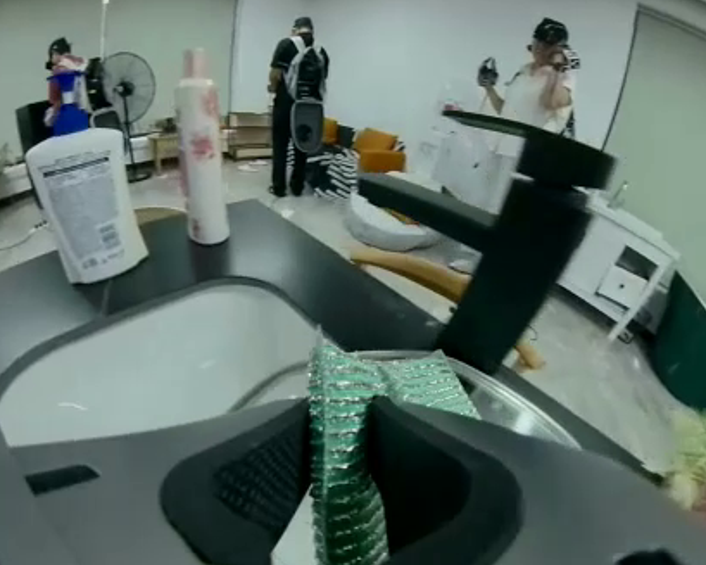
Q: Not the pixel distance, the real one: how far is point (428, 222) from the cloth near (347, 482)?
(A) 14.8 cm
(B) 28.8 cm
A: A
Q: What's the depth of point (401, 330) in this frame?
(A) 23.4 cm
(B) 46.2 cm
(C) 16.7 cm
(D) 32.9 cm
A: A
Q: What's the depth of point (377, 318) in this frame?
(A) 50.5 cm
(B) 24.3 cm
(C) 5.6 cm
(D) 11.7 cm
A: B
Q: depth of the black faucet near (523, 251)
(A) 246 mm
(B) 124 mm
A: B
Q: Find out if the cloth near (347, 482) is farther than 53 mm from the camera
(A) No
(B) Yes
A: B
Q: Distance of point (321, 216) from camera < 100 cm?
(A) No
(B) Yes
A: A
